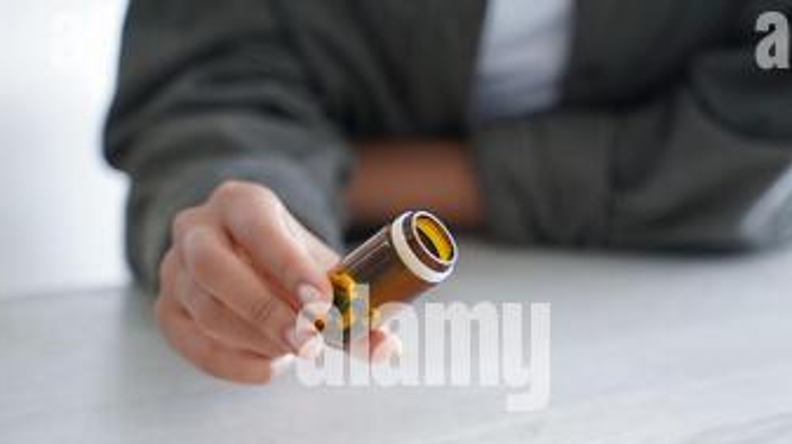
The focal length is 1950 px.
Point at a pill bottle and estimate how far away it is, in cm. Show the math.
Location: (386, 273)
Edges: (323, 332), (443, 224)
Span in the image = sqrt((443 - 323)**2 + (332 - 224)**2) = 161 px
True span ~ 8.0 cm
Depth = focal length * true span / span in the image = 1950 * 8.0 / 161 = 96.9 cm
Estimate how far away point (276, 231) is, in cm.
100.8
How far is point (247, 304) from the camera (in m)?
1.01
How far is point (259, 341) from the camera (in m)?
1.04
